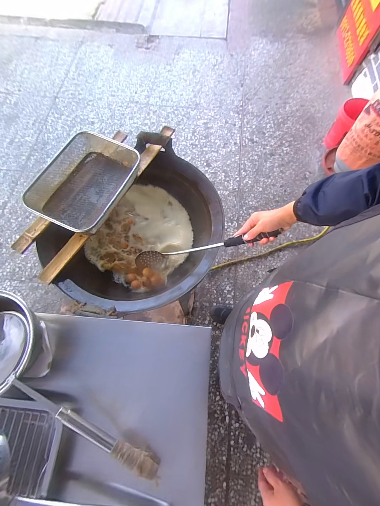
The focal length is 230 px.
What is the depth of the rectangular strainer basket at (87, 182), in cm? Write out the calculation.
Opposite edges: (114, 140), (51, 222)
True size: about 34.3 cm
Apparent size = sqrt((114 - 51)^2 + (222 - 140)^2) = 103 px
Depth = focal length * true size / apparent size = 230 * 34.3 / 103 = 76.6 cm
